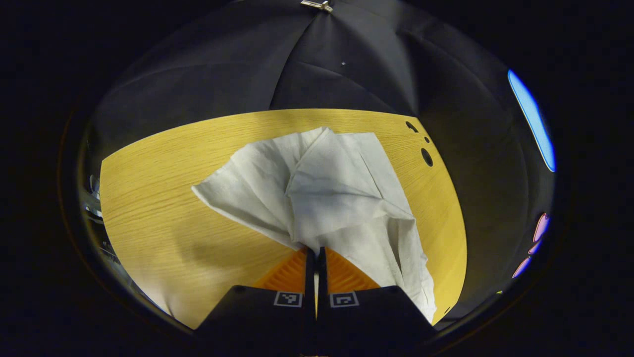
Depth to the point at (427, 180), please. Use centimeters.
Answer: 31.0 cm.
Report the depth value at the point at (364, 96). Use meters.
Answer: 0.477 m.
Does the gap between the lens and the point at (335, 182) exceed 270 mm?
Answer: No.
